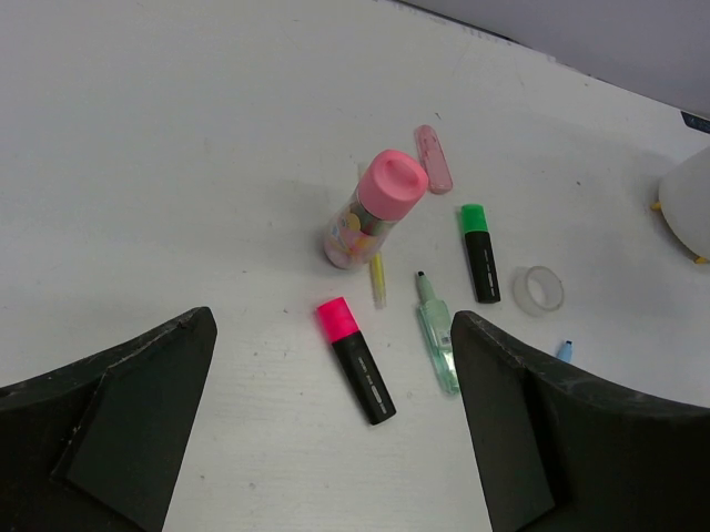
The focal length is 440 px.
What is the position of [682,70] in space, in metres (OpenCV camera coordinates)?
(0.547, -0.325, 0.702)

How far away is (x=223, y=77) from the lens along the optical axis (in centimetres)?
43.2

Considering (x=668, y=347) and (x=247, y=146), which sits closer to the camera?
(x=247, y=146)

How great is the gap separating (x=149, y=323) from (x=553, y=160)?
505mm

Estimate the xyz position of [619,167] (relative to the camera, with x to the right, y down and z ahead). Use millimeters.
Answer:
(378, -141, 596)

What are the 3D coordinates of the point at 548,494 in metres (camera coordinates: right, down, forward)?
(0.037, 0.041, 0.078)

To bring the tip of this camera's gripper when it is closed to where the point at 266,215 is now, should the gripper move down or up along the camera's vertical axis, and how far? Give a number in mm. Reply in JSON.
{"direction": "up", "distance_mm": 65}

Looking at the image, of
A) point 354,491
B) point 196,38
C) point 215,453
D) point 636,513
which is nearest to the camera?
point 636,513

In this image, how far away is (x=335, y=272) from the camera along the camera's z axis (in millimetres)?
390

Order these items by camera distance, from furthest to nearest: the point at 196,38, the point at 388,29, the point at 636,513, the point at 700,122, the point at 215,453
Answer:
the point at 700,122 > the point at 388,29 > the point at 196,38 > the point at 215,453 > the point at 636,513

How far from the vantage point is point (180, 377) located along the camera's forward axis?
123 millimetres

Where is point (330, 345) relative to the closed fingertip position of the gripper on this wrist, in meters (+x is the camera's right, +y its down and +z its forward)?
(-0.008, 0.046, 0.213)

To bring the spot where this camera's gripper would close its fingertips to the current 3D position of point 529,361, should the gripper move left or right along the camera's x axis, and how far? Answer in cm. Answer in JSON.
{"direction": "right", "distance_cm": 4.6}

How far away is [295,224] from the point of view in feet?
1.297

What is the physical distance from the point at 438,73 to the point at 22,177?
1.503ft

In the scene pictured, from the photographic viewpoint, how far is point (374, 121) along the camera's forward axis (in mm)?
477

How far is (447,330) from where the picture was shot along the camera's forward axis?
0.388 meters

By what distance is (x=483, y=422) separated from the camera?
0.116 m

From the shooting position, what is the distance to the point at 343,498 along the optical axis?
32.0 centimetres

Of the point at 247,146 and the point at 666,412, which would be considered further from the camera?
the point at 247,146

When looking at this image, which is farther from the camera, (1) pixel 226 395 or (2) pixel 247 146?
(2) pixel 247 146

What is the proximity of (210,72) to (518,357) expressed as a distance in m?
0.431

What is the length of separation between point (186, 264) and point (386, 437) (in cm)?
21.2

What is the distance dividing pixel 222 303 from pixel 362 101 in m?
0.279

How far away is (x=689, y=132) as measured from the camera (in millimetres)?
699

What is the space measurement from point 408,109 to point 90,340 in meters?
0.398

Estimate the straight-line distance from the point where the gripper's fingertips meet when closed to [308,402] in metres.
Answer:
0.210
